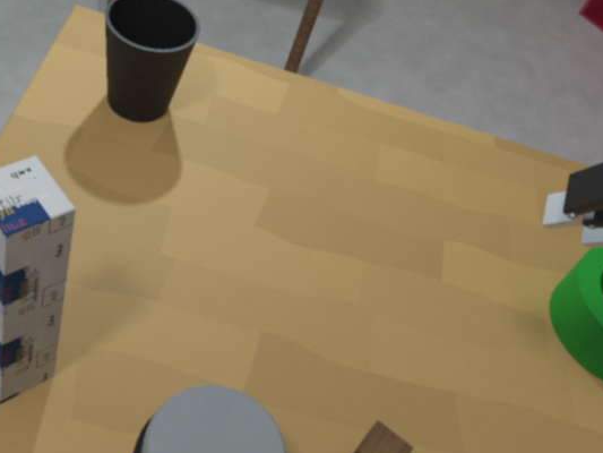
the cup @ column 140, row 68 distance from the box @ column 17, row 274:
28.3 cm
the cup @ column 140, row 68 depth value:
67.0 cm
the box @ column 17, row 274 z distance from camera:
43.4 cm
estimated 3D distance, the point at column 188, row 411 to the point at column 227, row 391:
2.7 cm
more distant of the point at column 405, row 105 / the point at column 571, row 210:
The point at column 405, row 105
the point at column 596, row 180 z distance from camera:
40.8 cm
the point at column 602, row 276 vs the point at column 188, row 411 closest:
The point at column 188, row 411
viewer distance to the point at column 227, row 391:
47.9 cm
